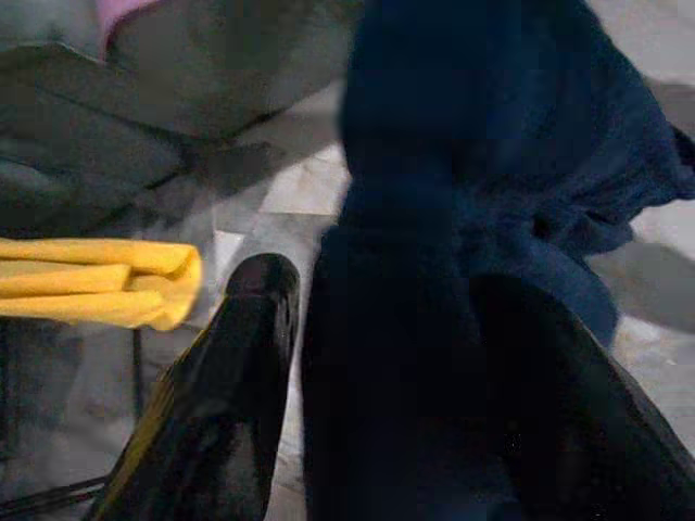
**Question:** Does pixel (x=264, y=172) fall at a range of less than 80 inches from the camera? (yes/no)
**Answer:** yes

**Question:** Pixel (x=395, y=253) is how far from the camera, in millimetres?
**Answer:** 93 millimetres

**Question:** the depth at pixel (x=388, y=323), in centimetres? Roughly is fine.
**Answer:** 9 centimetres

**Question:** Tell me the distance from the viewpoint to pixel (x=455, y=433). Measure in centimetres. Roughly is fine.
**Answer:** 8 centimetres

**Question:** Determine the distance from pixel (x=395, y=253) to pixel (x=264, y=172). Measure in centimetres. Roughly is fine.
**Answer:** 97 centimetres

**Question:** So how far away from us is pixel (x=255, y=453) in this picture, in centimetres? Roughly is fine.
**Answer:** 7 centimetres

